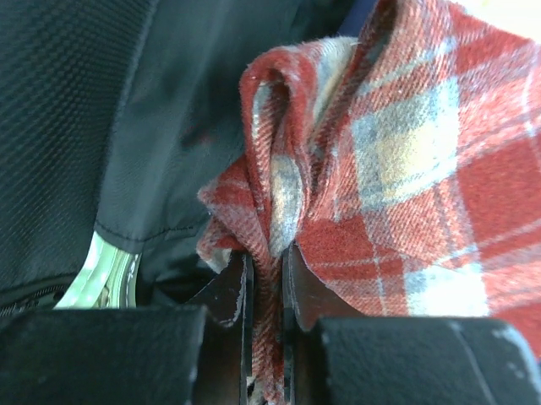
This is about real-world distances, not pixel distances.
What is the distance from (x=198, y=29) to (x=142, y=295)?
18.3 cm

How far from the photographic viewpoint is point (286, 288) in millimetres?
90

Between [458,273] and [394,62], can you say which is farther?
[458,273]

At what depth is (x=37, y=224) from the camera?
172 mm

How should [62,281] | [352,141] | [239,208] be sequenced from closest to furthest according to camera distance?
[239,208] → [352,141] → [62,281]

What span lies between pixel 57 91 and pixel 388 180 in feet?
0.507

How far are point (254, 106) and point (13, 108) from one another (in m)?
0.104

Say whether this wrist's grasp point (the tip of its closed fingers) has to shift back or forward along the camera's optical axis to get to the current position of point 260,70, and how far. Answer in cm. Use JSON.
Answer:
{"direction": "back", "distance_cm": 3.9}

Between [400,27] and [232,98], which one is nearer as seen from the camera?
[400,27]

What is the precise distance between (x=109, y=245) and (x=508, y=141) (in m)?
0.227

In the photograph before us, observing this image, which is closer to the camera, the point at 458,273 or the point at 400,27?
the point at 400,27

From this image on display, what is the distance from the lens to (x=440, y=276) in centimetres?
15.9

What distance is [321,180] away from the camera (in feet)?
0.448

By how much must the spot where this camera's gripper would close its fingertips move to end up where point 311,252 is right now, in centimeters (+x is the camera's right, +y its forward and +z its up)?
(1.9, 0.6, -0.4)

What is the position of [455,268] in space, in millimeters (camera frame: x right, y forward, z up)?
(87, 159, -31)

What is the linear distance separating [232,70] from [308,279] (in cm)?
16.0

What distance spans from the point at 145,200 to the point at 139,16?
102 millimetres

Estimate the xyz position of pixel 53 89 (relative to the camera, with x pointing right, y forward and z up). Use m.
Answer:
(-0.100, 0.147, 0.052)

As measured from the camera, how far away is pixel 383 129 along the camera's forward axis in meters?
0.139

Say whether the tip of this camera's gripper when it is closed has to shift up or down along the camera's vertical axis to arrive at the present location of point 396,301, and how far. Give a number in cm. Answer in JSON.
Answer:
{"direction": "down", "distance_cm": 2.9}

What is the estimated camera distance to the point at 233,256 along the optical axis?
0.115 metres

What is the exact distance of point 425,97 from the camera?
0.439 ft

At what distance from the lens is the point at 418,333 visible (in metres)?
0.033

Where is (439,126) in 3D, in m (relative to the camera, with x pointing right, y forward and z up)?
(0.069, 0.139, 0.033)

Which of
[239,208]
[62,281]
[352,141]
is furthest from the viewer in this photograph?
[62,281]

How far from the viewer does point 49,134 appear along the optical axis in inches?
6.10

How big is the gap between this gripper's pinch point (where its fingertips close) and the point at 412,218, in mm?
66
